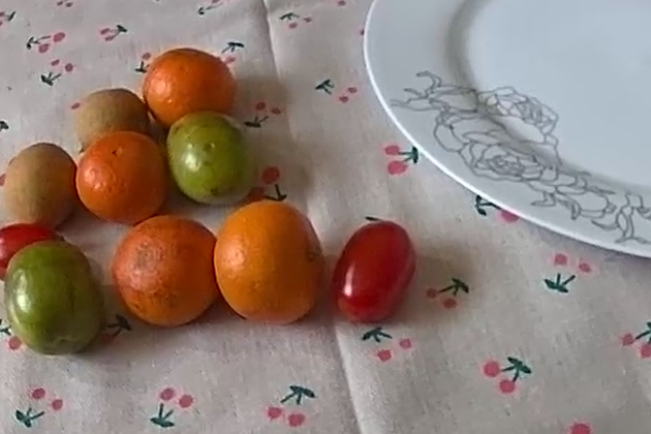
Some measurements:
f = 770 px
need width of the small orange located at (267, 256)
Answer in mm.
29
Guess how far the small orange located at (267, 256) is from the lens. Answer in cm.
19.4
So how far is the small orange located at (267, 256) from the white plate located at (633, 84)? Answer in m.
0.152
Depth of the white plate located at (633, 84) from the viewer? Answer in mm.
264
